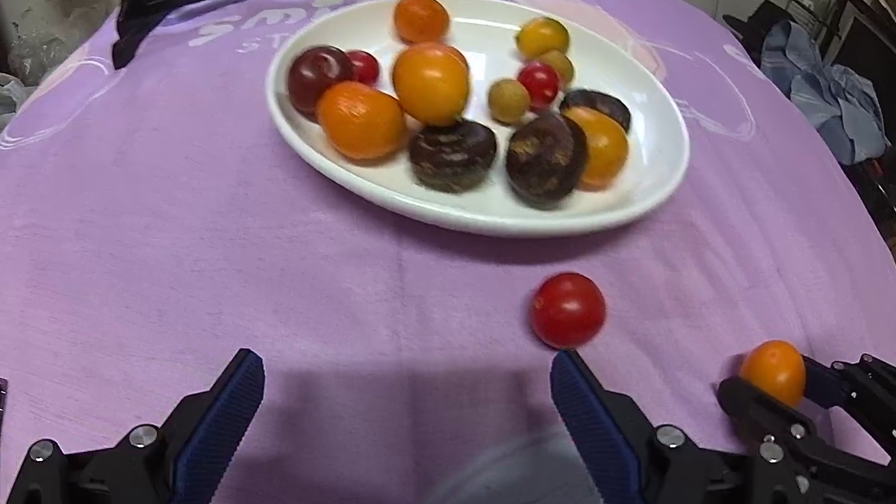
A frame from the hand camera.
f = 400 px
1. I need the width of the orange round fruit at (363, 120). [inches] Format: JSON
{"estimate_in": 1.4}
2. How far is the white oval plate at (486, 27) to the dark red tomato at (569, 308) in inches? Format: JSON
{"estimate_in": 10.0}
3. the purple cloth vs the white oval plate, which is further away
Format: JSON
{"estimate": "white oval plate"}
